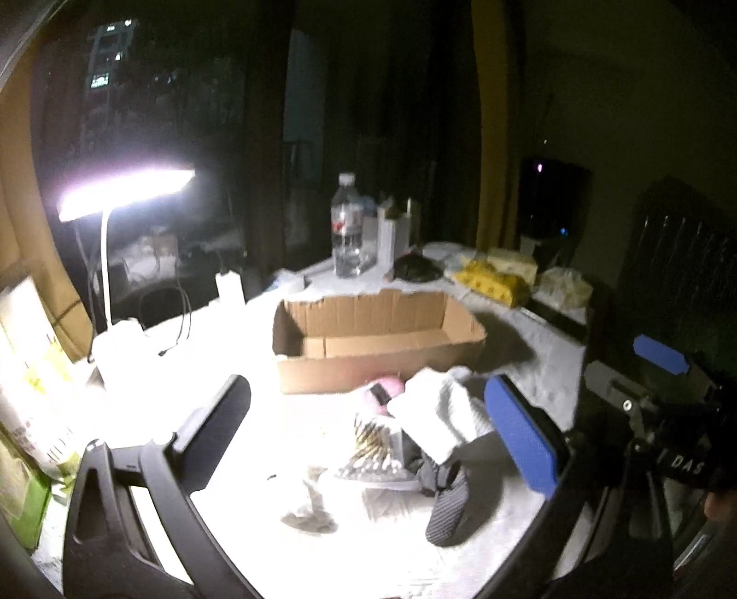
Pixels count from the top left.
Pixel (160, 320) appears at a camera distance of forty-two centimetres.
Looking at pixel (483, 356) and pixel (588, 225), the camera sits closer to pixel (483, 356).
Seen from the camera, pixel (554, 148) lies further off than pixel (502, 371) by about one hundred thirteen centimetres.
The distance of pixel (160, 320) from pixel (588, 225) is about two hundred thirty-eight centimetres.
The estimated depth of pixel (477, 373) from the camera is thirty-six centimetres.
Pixel (483, 356) and pixel (582, 257) are one hundred ninety-seven centimetres apart.
The estimated depth of pixel (582, 257) from the camera is one hundred sixty-five centimetres.
